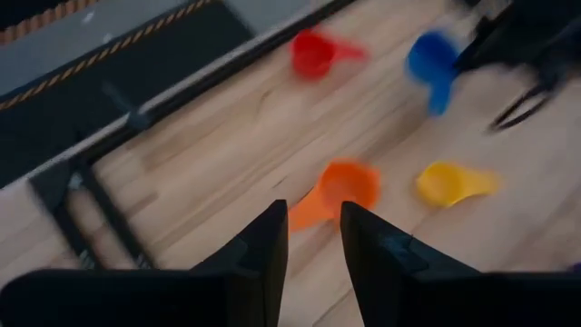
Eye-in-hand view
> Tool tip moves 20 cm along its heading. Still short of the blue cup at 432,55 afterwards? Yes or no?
yes
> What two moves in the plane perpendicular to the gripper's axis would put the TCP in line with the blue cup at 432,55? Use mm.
The sideways and vertical offset from the gripper's axis to the blue cup at 432,55 is 197 mm to the right and 62 mm up.
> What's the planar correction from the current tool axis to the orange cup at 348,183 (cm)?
Shift 7.2 cm to the right and 11.8 cm down.
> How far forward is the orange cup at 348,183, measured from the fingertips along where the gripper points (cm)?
Something like 30.9 cm.
